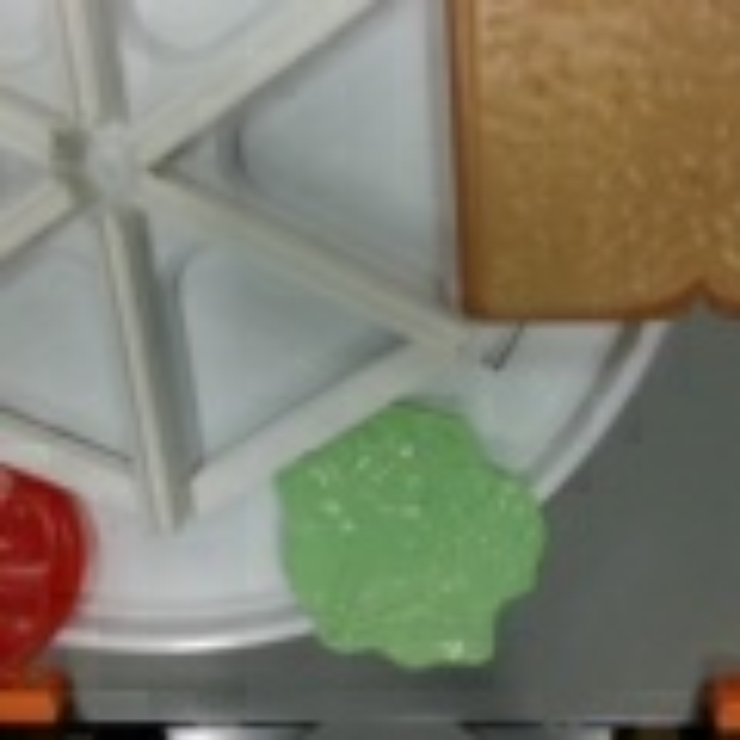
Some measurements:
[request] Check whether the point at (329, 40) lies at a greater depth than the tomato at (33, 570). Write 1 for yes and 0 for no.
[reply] 0
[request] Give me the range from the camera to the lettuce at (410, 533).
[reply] 24.9 cm.
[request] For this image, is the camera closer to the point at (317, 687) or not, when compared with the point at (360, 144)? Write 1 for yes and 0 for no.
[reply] 0
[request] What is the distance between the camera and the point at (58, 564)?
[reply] 25.2 cm.
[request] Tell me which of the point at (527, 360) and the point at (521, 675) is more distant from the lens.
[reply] The point at (521, 675).
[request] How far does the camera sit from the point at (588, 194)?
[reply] 20.6 cm.
